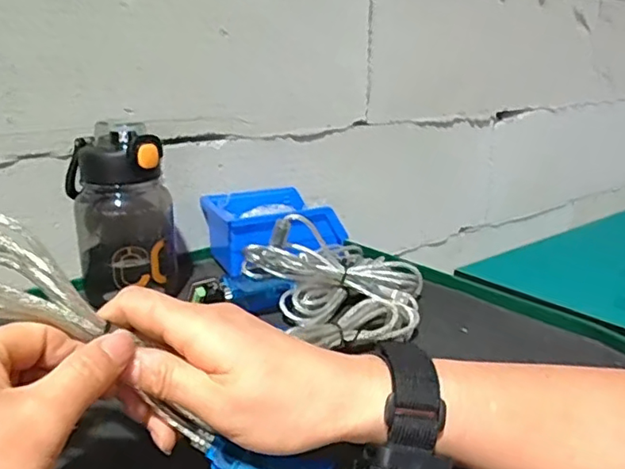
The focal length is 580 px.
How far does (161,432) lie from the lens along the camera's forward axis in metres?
0.286

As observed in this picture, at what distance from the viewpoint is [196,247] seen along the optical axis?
26.77 inches

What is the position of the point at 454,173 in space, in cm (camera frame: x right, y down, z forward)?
(23.6, -10.1, 96.7)

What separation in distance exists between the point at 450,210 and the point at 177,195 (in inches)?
19.95

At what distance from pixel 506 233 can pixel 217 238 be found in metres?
0.614

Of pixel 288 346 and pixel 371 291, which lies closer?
pixel 288 346

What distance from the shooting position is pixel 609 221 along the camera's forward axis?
1290 mm

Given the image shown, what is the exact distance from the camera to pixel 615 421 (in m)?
0.287

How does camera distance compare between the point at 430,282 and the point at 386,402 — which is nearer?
the point at 386,402

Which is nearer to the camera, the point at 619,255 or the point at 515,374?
the point at 515,374

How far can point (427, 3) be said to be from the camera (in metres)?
0.892

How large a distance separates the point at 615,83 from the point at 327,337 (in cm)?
109.9

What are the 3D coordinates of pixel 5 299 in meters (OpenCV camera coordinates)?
(-0.133, 0.028, 0.250)

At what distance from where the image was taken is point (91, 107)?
57.6 centimetres

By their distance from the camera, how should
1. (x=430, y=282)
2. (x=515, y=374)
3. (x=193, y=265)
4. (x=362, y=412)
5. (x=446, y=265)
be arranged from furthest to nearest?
(x=446, y=265), (x=193, y=265), (x=430, y=282), (x=515, y=374), (x=362, y=412)

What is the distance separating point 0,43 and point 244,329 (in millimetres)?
410

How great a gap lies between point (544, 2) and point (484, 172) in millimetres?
323

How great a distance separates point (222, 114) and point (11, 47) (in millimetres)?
225

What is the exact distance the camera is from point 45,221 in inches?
22.39

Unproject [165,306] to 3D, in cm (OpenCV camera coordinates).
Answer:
(-6.9, 3.4, 27.4)

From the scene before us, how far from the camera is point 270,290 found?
53.0 cm

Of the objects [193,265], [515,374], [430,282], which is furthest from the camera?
[193,265]

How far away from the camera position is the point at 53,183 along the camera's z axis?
564mm
